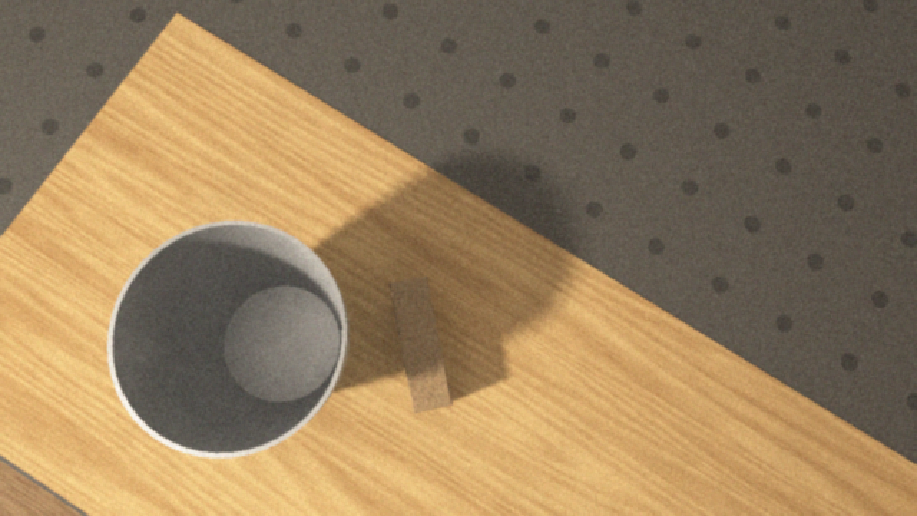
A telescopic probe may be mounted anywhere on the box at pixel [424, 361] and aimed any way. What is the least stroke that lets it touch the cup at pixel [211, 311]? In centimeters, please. 2.5 cm
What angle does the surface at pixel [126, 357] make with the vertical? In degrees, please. 4 degrees
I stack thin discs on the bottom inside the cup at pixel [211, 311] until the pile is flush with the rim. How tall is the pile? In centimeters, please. 8.9 cm
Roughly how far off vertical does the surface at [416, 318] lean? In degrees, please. 90 degrees
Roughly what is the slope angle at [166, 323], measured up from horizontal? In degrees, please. 81 degrees
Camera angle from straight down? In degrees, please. 10 degrees
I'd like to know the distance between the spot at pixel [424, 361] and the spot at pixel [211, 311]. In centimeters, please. 11.5 cm
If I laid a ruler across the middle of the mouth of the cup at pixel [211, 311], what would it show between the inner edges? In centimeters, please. 9.2 cm
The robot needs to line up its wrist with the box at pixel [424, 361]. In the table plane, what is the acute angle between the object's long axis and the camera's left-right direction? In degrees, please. 78 degrees
